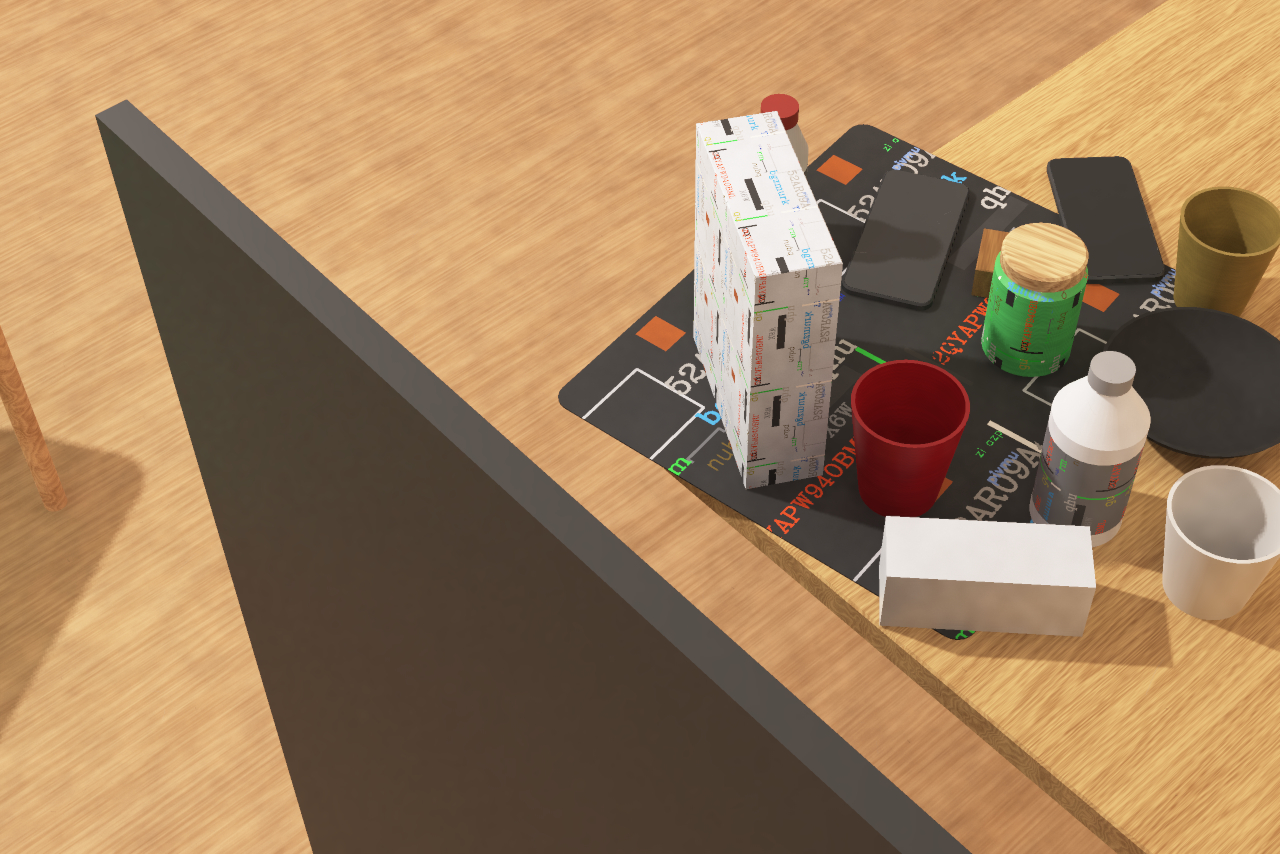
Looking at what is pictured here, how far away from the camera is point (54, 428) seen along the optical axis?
236.6 centimetres

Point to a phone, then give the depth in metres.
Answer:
(906,240), 1.557 metres

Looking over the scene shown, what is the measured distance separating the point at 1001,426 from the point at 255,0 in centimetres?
189.1

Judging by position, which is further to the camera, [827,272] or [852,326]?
[852,326]

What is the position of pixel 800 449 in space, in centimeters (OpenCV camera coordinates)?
(11.8, 1.6, 137.1)

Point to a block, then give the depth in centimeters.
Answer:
[986,576], 126.5 centimeters

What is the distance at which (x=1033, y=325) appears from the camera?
141.4 centimetres

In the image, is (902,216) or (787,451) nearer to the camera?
(787,451)

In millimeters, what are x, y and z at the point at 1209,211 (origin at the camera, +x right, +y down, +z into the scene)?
(454, -172, 1489)

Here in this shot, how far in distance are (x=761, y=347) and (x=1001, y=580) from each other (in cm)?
22.6

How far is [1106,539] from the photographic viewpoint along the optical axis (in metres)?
1.35

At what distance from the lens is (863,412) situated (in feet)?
4.45

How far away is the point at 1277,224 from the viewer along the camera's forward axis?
4.780 ft

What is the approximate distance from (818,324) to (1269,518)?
341 mm

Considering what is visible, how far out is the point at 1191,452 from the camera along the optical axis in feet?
4.48

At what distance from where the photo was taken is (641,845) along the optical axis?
37.21 inches

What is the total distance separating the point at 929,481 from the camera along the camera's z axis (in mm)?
1335

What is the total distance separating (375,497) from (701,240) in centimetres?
48.0

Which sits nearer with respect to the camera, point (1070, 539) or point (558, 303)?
point (1070, 539)
